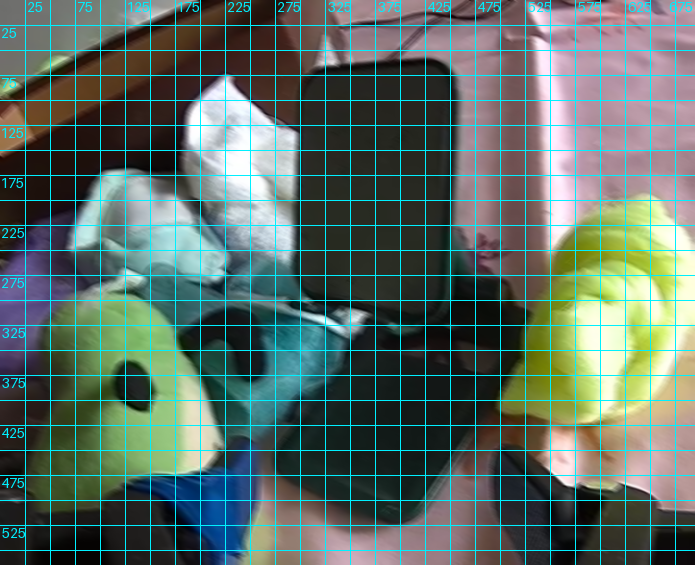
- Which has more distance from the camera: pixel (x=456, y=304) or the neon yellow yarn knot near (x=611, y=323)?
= pixel (x=456, y=304)
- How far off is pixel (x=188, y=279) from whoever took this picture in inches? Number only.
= 12.3
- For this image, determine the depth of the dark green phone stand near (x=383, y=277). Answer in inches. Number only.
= 8.9
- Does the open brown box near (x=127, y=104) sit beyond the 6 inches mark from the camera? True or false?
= true
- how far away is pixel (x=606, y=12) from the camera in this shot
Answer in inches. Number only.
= 19.4
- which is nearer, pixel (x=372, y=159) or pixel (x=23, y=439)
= pixel (x=372, y=159)
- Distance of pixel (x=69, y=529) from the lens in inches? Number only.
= 3.3
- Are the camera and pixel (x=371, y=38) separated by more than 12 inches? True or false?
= true
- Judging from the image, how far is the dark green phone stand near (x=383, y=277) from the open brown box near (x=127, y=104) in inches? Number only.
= 8.9
